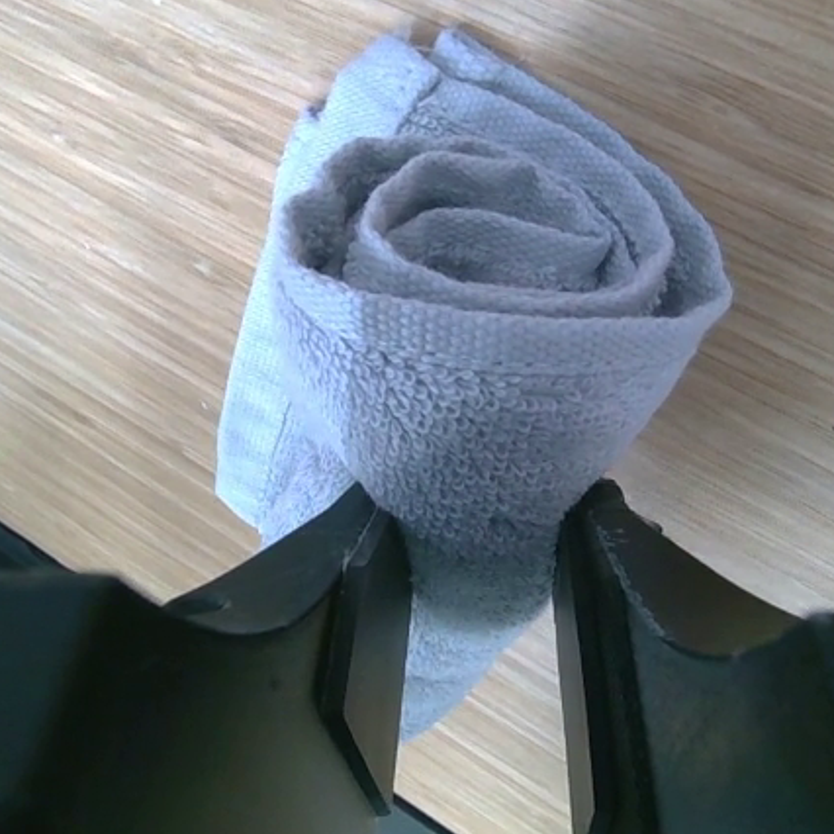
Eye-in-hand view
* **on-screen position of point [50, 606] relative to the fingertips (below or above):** below
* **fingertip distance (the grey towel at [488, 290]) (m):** 0.06
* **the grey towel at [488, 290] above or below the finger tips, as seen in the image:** above
